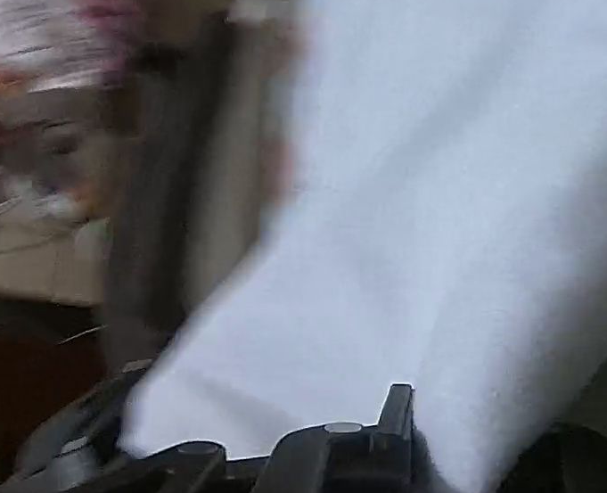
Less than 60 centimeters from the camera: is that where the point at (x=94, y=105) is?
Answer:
no
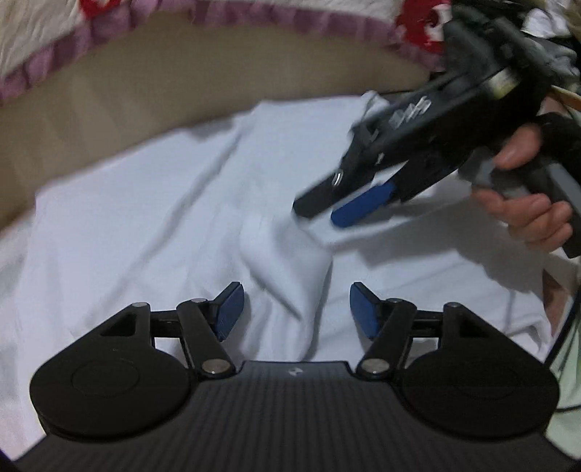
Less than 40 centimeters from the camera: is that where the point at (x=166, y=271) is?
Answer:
yes
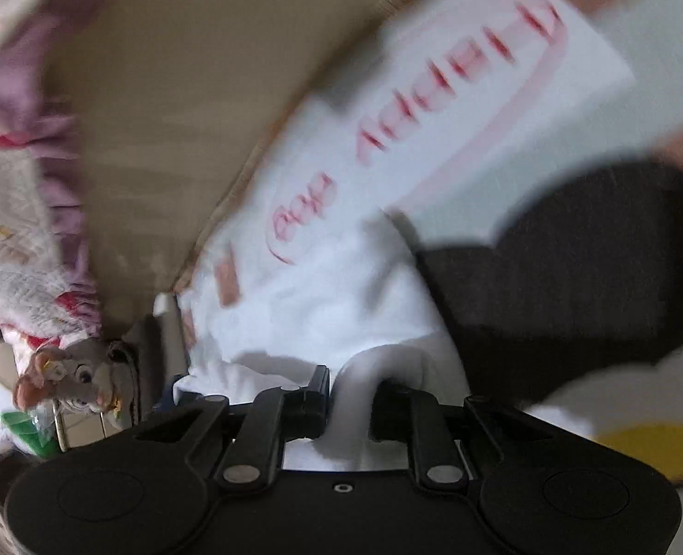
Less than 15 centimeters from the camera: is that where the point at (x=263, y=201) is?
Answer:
no
